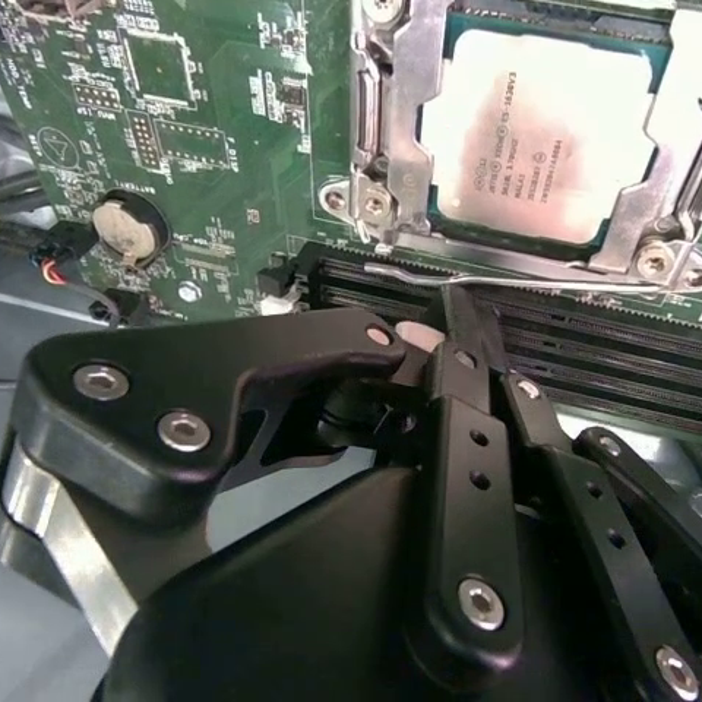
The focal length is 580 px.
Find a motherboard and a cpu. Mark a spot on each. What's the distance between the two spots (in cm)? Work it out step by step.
Motherboard: pixel (132, 132), depth ≈ 15.8 cm
Cpu: pixel (547, 135), depth ≈ 12.3 cm
Difference across the image ≈ 10.7 cm
Depth difference = 15.8 - 12.3 = 3.5 cm
Distance = √(difference across the image² + depth difference²) = √(10.7² + 3.5²) = 11.3 cm
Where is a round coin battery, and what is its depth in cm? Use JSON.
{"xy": [127, 228], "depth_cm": 17.5}
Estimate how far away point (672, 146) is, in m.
0.120
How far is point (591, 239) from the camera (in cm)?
13.9
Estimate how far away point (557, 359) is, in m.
0.174
